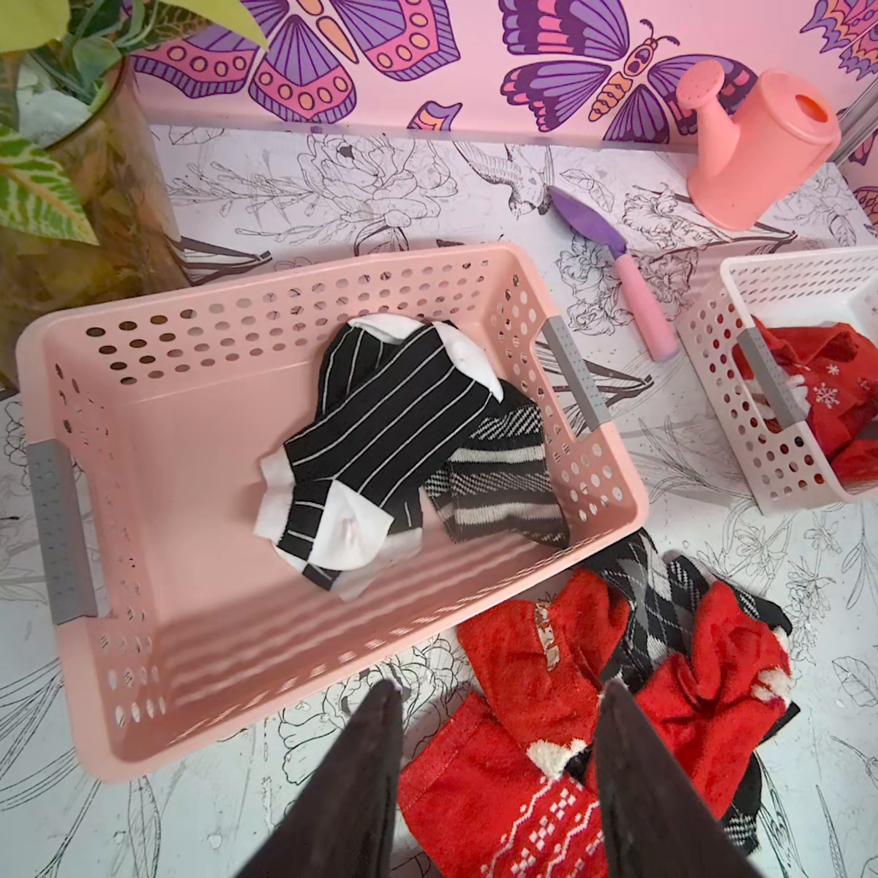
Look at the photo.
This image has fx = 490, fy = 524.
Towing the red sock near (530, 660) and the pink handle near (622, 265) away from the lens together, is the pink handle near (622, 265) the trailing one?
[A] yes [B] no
[B] no
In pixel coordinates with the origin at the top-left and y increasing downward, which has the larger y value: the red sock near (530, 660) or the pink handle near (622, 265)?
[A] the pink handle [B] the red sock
[B] the red sock
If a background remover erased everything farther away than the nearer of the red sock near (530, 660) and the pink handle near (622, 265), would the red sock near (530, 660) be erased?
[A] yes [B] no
[B] no
